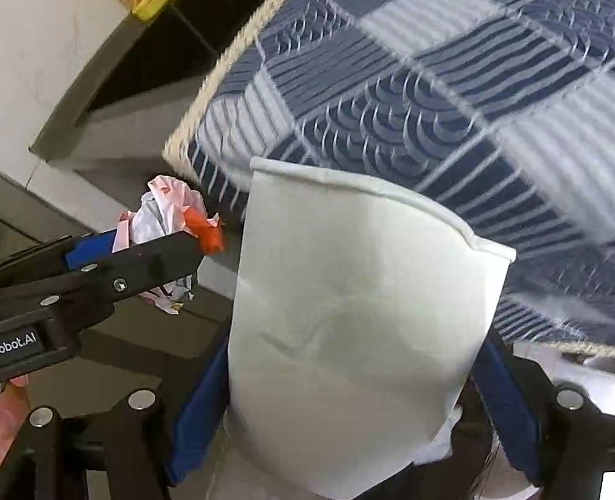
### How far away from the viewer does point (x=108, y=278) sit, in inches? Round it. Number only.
5

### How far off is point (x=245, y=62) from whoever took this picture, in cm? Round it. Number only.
27

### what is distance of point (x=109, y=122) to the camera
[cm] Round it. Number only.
42

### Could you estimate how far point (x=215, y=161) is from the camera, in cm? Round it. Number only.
25

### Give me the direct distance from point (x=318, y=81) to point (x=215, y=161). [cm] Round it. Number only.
9

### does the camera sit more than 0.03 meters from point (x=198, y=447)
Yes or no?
Yes

